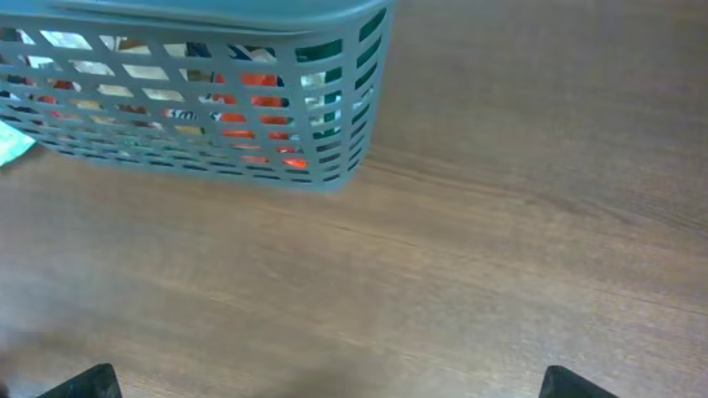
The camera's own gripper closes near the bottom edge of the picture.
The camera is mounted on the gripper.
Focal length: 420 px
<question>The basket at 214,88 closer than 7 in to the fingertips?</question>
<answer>no</answer>
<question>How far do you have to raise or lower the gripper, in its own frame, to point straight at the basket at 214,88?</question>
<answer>1.7 in up</answer>
